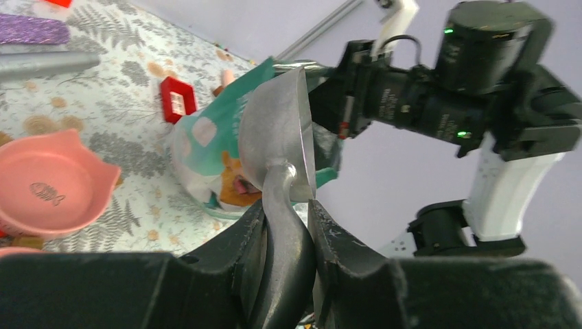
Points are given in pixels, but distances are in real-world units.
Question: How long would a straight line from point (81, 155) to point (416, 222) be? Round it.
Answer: Close to 20 in.

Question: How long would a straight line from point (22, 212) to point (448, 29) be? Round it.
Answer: Close to 19 in.

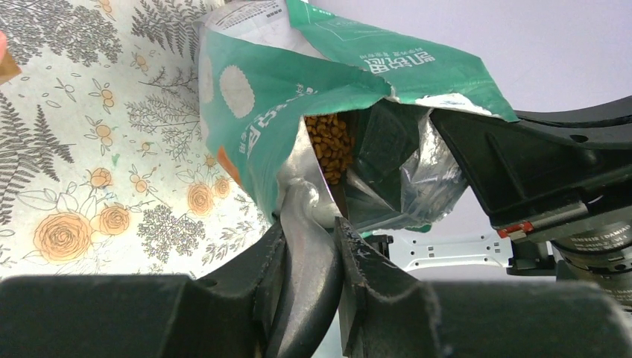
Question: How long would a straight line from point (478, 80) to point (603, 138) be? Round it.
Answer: Close to 3 in.

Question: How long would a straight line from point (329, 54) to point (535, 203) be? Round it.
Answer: Close to 6 in.

